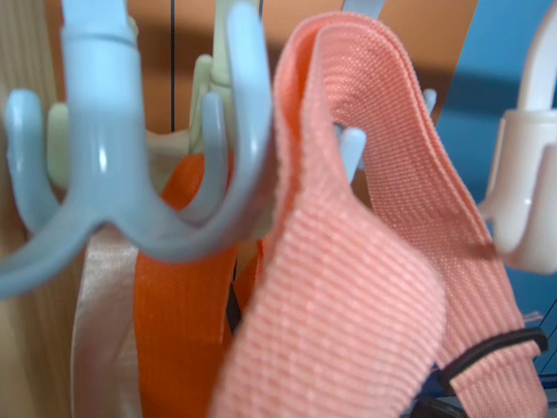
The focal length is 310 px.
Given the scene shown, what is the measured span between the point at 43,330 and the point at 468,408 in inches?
7.83

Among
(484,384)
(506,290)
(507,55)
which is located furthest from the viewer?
(507,55)

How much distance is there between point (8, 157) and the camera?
7.7 cm

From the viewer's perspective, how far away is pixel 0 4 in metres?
0.070

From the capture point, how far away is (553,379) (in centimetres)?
66.3

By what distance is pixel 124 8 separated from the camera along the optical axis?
0.057 m

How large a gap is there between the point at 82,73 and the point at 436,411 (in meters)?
0.225

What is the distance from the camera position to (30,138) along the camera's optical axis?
78mm

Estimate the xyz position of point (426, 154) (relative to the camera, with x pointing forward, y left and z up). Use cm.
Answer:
(10.6, -4.7, 1.7)

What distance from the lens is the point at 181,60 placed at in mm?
263

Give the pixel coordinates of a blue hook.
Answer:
(352, 143)

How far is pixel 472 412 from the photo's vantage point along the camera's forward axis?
176mm

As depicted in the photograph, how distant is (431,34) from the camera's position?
0.302 metres

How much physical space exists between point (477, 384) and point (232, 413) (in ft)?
0.525

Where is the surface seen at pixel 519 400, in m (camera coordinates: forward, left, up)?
(0.169, -0.117, -0.087)

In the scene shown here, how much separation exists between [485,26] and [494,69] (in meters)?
0.044

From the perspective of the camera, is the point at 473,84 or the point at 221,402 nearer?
the point at 221,402

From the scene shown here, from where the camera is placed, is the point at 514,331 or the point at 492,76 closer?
the point at 514,331
